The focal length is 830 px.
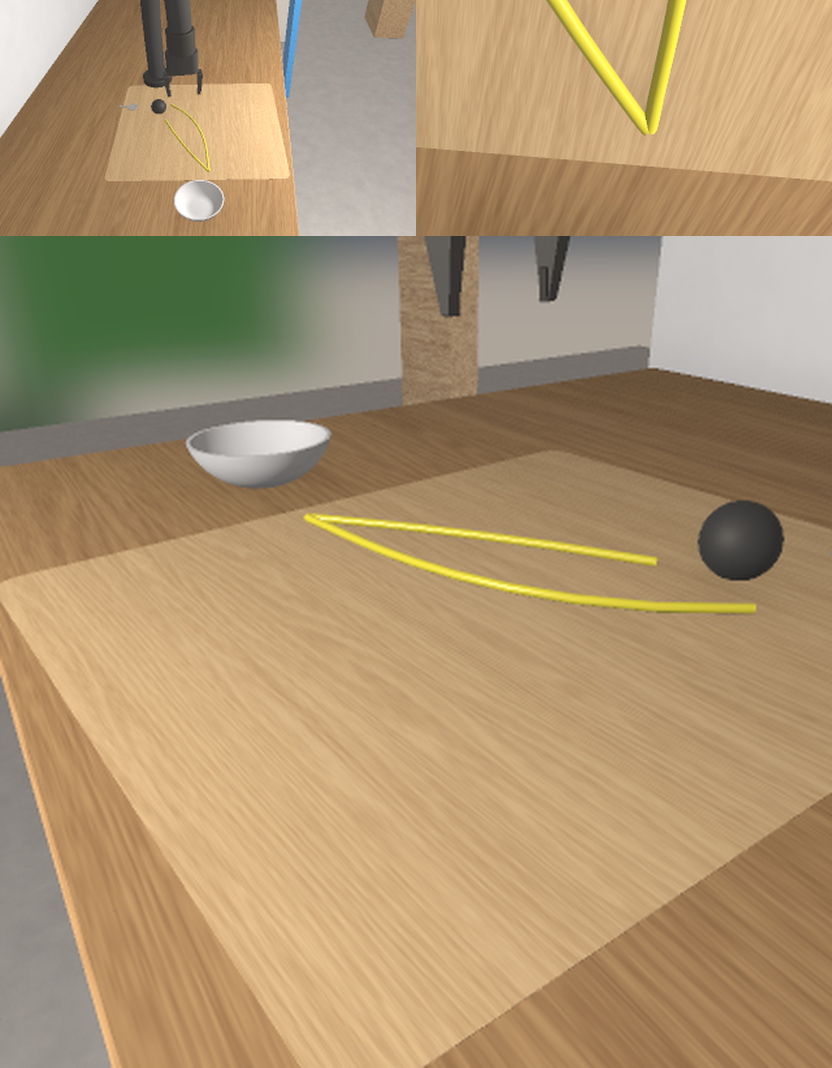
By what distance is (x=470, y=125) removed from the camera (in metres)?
0.298

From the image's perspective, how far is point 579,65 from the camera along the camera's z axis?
27.8cm

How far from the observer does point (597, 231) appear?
1.163 ft

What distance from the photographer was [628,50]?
0.274 metres

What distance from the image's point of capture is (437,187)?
32.5 centimetres

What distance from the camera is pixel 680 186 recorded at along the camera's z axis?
333mm

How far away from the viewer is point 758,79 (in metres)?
0.289
